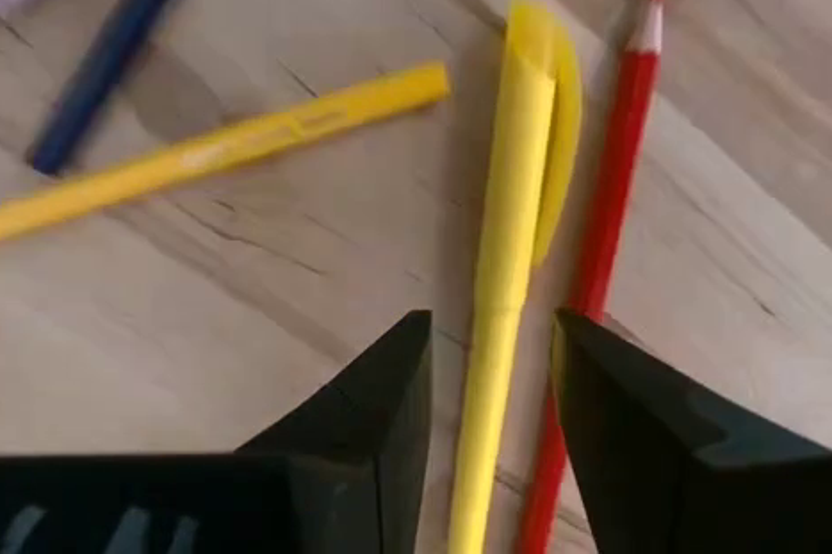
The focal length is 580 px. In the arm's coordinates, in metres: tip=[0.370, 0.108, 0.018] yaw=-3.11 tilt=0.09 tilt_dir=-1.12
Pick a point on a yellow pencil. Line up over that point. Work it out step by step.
Yellow pencil: at (261, 136)
Going straight down, the gripper lands at: (494, 298)
Gap right in the picture ~ -0.050 m
Gap up in the picture ~ 0.035 m
Picture right, in the arm's axes = (cos(yaw), sin(yaw)) = (cos(-3.11), sin(-3.11)) = (-1.000, -0.032)
Picture up, in the arm's axes = (-sin(yaw), cos(yaw)) = (0.032, -1.000)
Move = gap right * picture right + gap up * picture up = -0.050 * (-1.000, -0.032) + 0.035 * (0.032, -1.000) = (0.051, -0.033) m
Target = tip + move = (0.370, 0.108) + (0.051, -0.033) = (0.421, 0.075) m
Distance to move = sqrt(0.051**2 + (-0.033)**2) = 0.061 m
Lined up to begin with (within 0.02 m)? 0.061 >= 0.02, so no
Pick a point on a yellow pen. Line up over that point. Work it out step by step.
Yellow pen: at (542, 93)
Going straight down, the gripper lands at: (494, 298)
Gap right in the picture ~ 0.008 m
Gap up in the picture ~ 0.044 m
Picture right, in the arm's axes = (cos(yaw), sin(yaw)) = (cos(-3.11), sin(-3.11)) = (-1.000, -0.032)
Picture up, in the arm's axes = (-sin(yaw), cos(yaw)) = (0.032, -1.000)
Move = gap right * picture right + gap up * picture up = 0.008 * (-1.000, -0.032) + 0.044 * (0.032, -1.000) = (-0.007, -0.044) m
Target = tip + move = (0.370, 0.108) + (-0.007, -0.044) = (0.363, 0.064) m
Distance to move = sqrt((-0.007)**2 + (-0.044)**2) = 0.045 m
Lined up to begin with (within 0.02 m)? 0.045 >= 0.02, so no
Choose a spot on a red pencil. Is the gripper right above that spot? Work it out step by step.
Red pencil: at (640, 56)
Going straight down, the gripper lands at: (494, 298)
Gap right in the picture ~ 0.029 m
Gap up in the picture ~ 0.050 m
Picture right, in the arm's axes = (cos(yaw), sin(yaw)) = (cos(-3.11), sin(-3.11)) = (-1.000, -0.032)
Picture up, in the arm's axes = (-sin(yaw), cos(yaw)) = (0.032, -1.000)
Move = gap right * picture right + gap up * picture up = 0.029 * (-1.000, -0.032) + 0.050 * (0.032, -1.000) = (-0.027, -0.051) m
Target = tip + move = (0.370, 0.108) + (-0.027, -0.051) = (0.343, 0.057) m
Distance to move = sqrt((-0.027)**2 + (-0.051)**2) = 0.058 m
Lined up (within 0.02 m)? 0.058 >= 0.02, so no
